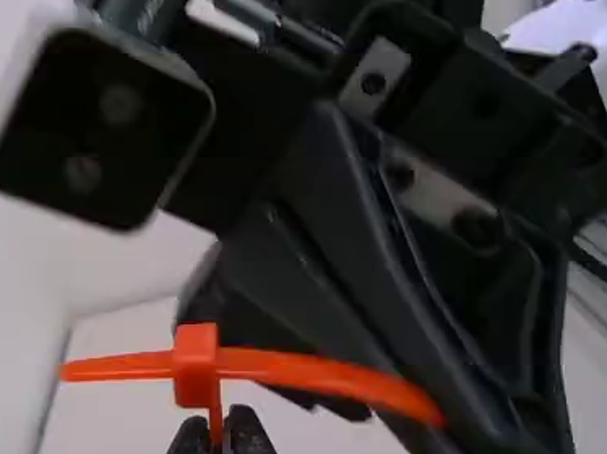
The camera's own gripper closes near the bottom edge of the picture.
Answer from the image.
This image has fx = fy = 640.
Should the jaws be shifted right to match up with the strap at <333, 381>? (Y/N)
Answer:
Y.
